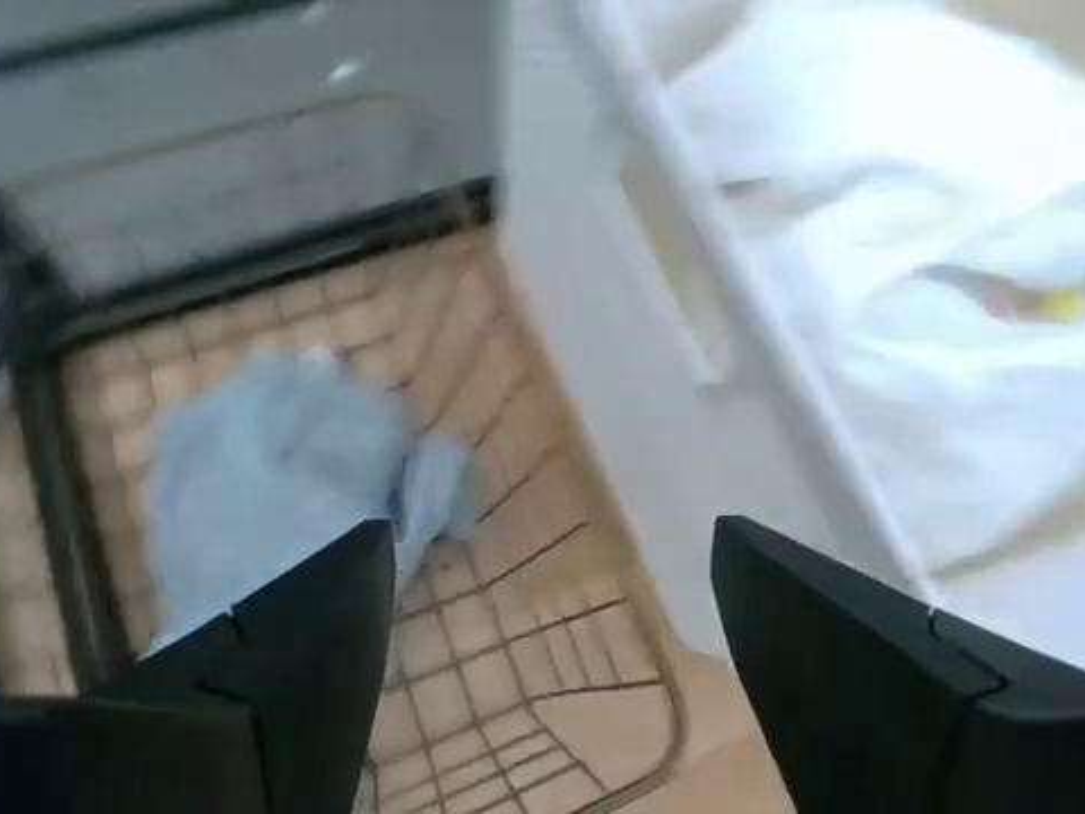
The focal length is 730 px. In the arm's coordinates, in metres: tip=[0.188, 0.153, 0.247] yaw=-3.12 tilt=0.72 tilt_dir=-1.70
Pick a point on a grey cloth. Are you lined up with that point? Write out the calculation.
Grey cloth: pixel (290, 455)
Where the gripper would land, going straight down: (436, 646)
Error right in the image ≈ -0.070 m
Error up in the image ≈ 0.079 m
Image right, in the arm's axes = (cos(yaw), sin(yaw)) = (cos(-3.12), sin(-3.12)) = (-1.000, -0.022)
Image up, in the arm's axes = (-sin(yaw), cos(yaw)) = (0.022, -1.000)
Move = error right × image right + error up × image up = -0.070 × (-1.000, -0.022) + 0.079 × (0.022, -1.000) = (0.072, -0.077) m
Goal = tip + move = (0.188, 0.153) + (0.072, -0.077) = (0.260, 0.076) m
Length of the move = √(0.072² + (-0.077)²) = 0.105 m
Lined up (within 0.02 m)? 0.105 ≥ 0.02, so no
